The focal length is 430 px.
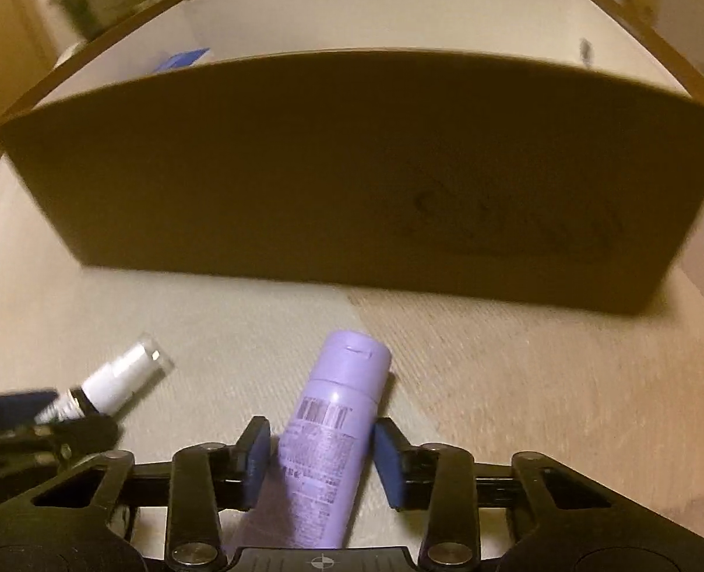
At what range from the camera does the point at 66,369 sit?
20.1cm

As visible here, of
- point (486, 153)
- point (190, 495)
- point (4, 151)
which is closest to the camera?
point (190, 495)

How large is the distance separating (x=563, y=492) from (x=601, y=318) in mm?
144

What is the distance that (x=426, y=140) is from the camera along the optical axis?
14.5 centimetres

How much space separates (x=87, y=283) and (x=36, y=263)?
0.237 ft

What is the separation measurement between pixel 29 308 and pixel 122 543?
262mm

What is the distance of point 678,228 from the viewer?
0.473 ft

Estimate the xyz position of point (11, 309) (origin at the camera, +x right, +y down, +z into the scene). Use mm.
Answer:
(-237, 11, 238)

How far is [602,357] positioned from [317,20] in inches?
13.21

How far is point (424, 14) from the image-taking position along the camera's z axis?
30.9 cm

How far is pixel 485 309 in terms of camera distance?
0.20m

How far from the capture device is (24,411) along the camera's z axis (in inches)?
5.78

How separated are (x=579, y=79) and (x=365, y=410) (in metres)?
0.13

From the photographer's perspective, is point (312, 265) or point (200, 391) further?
point (312, 265)

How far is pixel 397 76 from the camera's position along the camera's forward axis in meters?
0.13

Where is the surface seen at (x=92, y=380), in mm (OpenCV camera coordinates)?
(-118, 41, 171)

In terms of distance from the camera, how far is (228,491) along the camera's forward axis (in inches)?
3.52

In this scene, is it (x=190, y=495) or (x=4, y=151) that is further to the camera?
(x=4, y=151)

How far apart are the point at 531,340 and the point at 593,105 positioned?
10.9cm

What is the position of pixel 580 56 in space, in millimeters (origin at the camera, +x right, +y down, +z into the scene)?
(180, -182, 273)

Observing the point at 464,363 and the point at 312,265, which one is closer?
the point at 464,363

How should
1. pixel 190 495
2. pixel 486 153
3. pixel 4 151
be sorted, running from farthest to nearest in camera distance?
pixel 4 151, pixel 486 153, pixel 190 495

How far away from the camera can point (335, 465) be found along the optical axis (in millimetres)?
122
